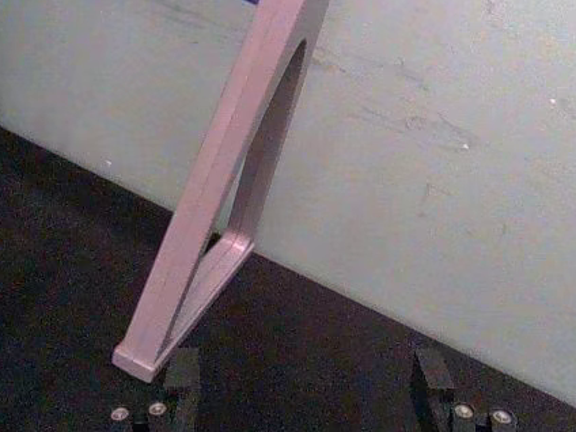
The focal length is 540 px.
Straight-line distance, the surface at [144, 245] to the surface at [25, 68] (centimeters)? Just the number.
20.0
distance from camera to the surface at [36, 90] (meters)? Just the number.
0.463
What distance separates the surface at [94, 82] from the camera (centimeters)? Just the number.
44.6
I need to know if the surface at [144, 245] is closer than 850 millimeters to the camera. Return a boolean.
true
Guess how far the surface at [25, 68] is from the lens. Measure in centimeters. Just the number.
45.7
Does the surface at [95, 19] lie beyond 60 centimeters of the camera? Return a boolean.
false
